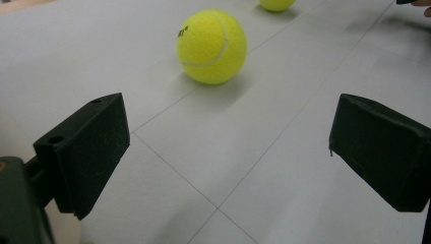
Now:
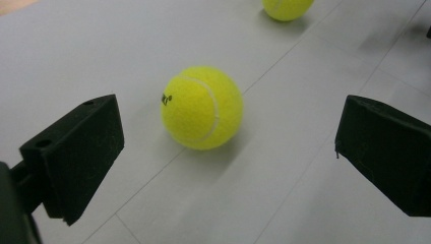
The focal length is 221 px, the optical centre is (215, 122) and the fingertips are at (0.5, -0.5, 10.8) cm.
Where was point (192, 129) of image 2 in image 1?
[205, 49]
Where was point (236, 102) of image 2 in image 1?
[241, 33]
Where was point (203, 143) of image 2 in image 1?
[215, 65]
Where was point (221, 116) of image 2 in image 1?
[229, 39]
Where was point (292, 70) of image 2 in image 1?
[286, 41]
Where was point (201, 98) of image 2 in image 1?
[213, 22]
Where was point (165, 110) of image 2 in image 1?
[181, 39]
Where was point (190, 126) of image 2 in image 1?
[203, 47]
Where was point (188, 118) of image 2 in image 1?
[202, 39]
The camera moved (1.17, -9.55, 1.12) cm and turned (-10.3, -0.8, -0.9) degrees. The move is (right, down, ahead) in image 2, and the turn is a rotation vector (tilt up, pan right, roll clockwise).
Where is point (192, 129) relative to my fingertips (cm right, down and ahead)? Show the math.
Match in image 1: (205, 49)
Lens distortion: small
Corrected for the turn = (205, 49) rotated by (10.3, 0.8, 0.9) degrees = (209, 2)
Shift in y = 2 - 129 = -127 px
Pixels from centre = 2 - 122 = -120 px
Depth = (focal length * move down - pixels from centre * move ahead) / shift = (221 * (-9.55) - (-120) * 1.12) / (-127) = (-2110.55 - (-134.4)) / (-127) = -1976.15 / (-127) = 15.6 cm
Right of the camera = (x - centre x) * depth / focal length = (192 - 215) * 15.6 / 221 = -1.6 cm
Down from the camera = (y - centre y) * depth / focal length = (129 - 122) * 15.6 / 221 = 0.5 cm
Offset = (right, down, depth) - fingertips = (-1.6, 0.5, 15.6) - (0.5, -0.5, 10.8) = (-2.1, 1.0, 4.8) cm
If I closed now, would that point be between the fingertips? no
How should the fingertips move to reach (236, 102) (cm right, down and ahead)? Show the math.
Match in image 1: (241, 33)
Lens distortion: small
Corrected for the turn = (241, 33) rotated by (10.3, 0.8, 0.9) degrees = (249, -17)
Shift in y = -17 - 102 = -119 px
Pixels from centre = -17 - 122 = -139 px
Depth = (focal length * move down - pixels from centre * move ahead) / shift = (221 * (-9.55) - (-139) * 1.12) / (-119) = (-2110.55 - (-155.68)) / (-119) = -1954.87 / (-119) = 16.4 cm
Right of the camera = (x - centre x) * depth / focal length = (236 - 215) * 16.4 / 221 = 1.6 cm
Down from the camera = (y - centre y) * depth / focal length = (102 - 122) * 16.4 / 221 = -1.5 cm
Offset = (right, down, depth) - fingertips = (1.6, -1.5, 16.4) - (0.5, -0.5, 10.8) = (1.1, -1.0, 5.6) cm
If I closed now, would that point be between the fingertips? no
